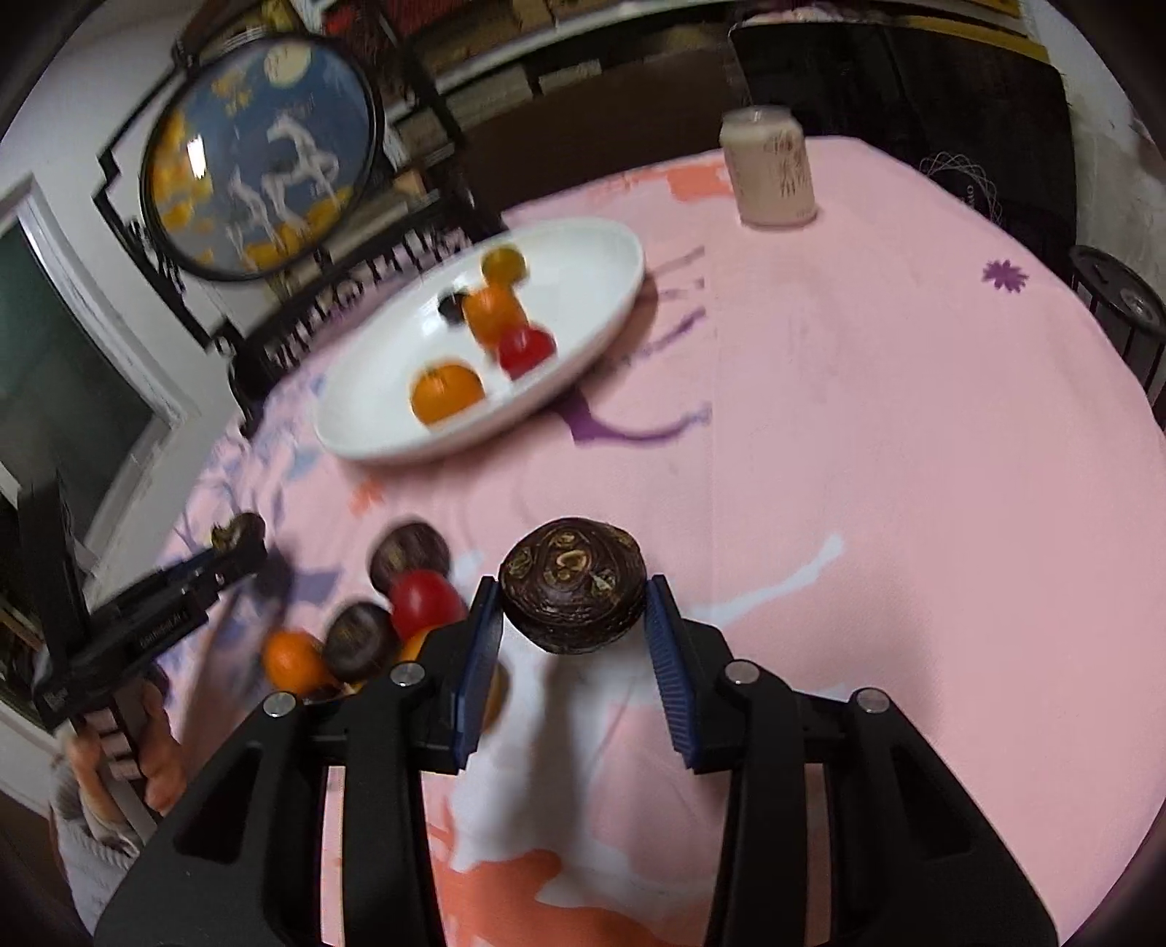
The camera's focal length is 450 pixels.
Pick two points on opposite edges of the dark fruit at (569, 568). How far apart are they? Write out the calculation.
Real size ≈ 3.7 cm
Edges: (557, 520), (590, 650)
Size in the image = sqrt((590 - 557)^2 + (650 - 520)^2) = 134 px
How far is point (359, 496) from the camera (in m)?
0.259
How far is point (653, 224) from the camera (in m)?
0.344
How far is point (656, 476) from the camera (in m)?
0.185
